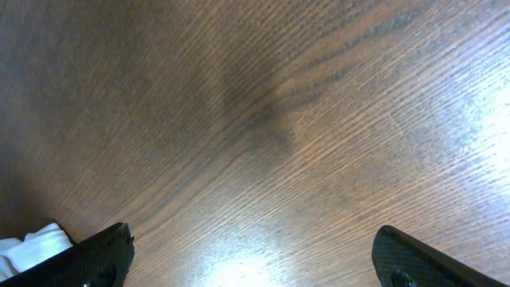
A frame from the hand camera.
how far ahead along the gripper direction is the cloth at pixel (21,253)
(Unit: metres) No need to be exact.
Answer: Approx. 0.10 metres.
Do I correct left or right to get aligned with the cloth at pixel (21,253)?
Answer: Left.
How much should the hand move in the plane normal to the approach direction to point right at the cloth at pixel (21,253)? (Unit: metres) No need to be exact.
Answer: 0.22 metres to the left; 0.12 metres down.
